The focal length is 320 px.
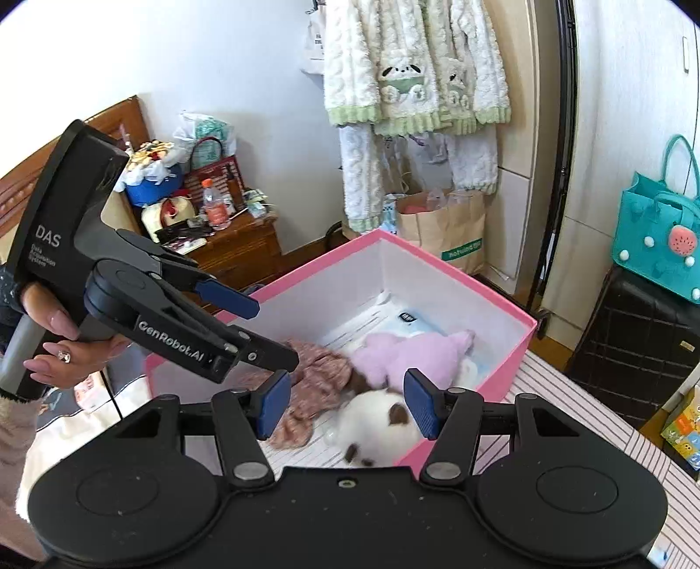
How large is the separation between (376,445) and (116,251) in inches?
8.50

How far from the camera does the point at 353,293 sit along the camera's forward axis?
38.6 centimetres

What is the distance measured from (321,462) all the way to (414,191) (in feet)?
4.47

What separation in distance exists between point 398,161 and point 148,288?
4.708 ft

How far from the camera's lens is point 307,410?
29.7 cm

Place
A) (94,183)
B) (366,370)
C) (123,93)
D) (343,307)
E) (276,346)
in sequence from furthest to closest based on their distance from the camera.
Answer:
(123,93) > (343,307) > (366,370) > (276,346) > (94,183)

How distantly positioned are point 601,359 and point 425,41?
95.6 centimetres

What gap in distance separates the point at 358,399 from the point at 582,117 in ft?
2.93

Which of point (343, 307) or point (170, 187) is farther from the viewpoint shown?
point (170, 187)

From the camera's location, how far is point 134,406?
60.4cm

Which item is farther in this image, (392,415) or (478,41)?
(478,41)

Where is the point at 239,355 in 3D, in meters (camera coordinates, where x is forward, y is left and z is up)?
(0.172, 0.058, -0.028)

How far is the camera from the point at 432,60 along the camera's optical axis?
2.179 ft

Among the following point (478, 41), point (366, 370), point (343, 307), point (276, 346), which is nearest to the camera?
point (276, 346)

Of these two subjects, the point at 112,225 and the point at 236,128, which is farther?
the point at 236,128

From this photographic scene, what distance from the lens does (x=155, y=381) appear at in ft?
0.82

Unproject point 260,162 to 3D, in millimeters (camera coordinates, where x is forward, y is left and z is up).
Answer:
(1238, 357, 592)

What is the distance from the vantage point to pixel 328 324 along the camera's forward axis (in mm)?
386

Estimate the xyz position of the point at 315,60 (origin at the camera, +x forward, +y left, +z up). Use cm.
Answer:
(100.0, 11.8, 94.3)

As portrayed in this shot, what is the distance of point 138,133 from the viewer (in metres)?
0.87

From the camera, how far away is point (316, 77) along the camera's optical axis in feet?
3.69

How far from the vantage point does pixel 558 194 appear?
0.61 meters

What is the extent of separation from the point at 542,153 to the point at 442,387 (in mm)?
1024
